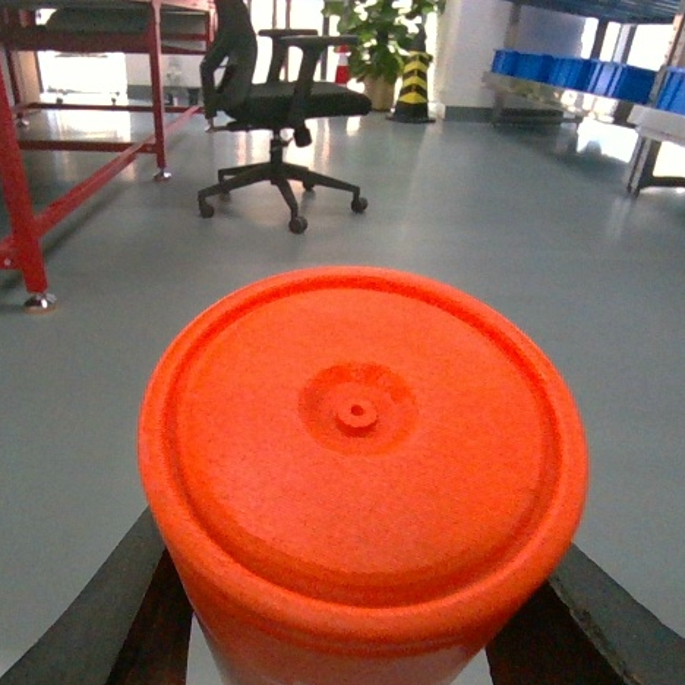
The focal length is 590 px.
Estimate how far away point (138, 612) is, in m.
0.07
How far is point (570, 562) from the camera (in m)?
0.07
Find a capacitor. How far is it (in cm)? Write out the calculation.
Pixel: (365, 455)
Endpoints: (142, 484), (587, 484)
Size in the image = 587 - 142 = 445 px
Actual size ~ 4.7 cm
Distance = focal length * actual size / size in the image = 590 * 4.7 / 445 = 6.2 cm
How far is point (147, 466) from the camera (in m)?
0.06
